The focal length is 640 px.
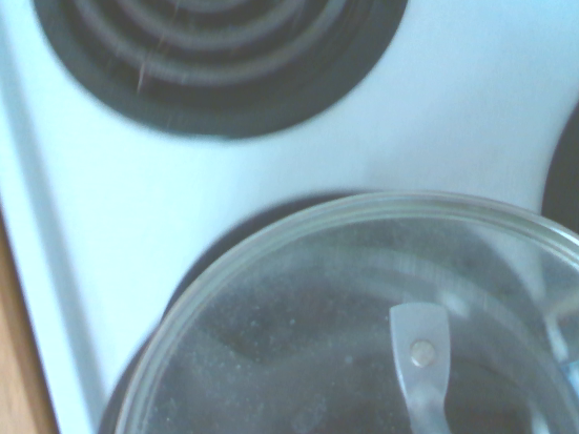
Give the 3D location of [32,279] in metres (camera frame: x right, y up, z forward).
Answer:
(-0.120, -0.029, 0.298)

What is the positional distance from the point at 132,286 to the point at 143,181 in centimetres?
5.0

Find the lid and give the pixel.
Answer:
[305, 355]

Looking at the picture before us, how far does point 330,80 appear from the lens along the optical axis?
298 mm

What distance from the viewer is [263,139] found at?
30.0 cm

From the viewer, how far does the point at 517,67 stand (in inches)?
11.68

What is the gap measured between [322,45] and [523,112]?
98 millimetres

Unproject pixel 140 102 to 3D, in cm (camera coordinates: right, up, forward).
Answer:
(-7.0, 5.4, 29.9)

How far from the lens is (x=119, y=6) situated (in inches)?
11.82

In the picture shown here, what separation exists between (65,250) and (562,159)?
23.2 centimetres

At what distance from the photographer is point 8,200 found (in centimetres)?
30.1

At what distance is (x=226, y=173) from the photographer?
30.0 centimetres

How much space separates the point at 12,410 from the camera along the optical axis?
0.29 metres

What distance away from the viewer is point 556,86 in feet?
0.97

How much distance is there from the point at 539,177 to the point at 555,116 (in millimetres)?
29
